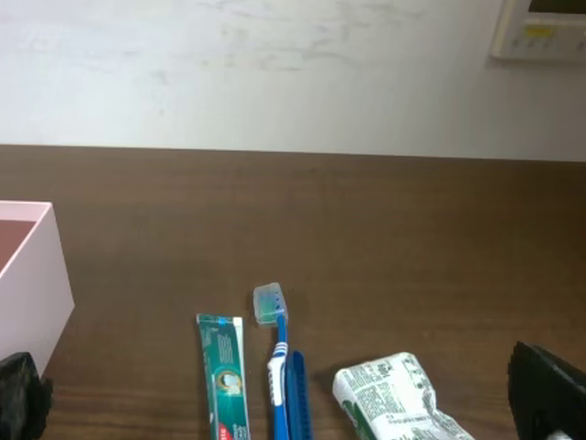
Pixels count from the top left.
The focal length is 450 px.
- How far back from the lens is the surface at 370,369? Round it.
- About 11in.
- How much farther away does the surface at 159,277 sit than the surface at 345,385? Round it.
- About 4in.
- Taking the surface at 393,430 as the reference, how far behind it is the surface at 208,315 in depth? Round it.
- About 3in.
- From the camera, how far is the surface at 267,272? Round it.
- About 16in.
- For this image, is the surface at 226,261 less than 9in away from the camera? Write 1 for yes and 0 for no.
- 0
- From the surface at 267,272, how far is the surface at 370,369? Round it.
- About 6in.
